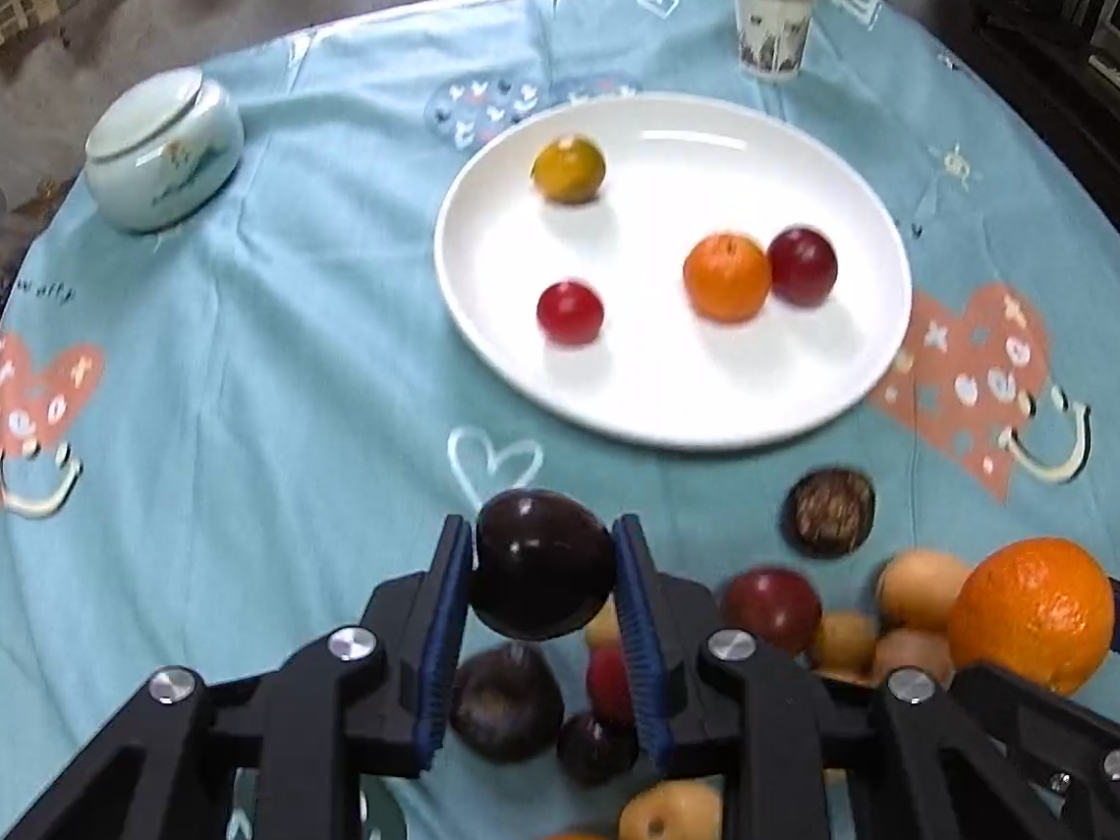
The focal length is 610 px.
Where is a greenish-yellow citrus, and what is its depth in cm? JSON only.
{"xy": [569, 169], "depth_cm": 32.7}
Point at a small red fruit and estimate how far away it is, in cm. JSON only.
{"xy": [571, 311], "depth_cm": 27.5}
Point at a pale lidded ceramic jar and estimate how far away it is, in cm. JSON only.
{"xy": [163, 157], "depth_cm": 34.4}
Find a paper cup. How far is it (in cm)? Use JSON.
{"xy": [772, 22], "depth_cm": 38.5}
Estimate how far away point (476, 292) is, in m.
0.299
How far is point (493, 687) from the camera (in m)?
0.200
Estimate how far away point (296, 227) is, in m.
0.367
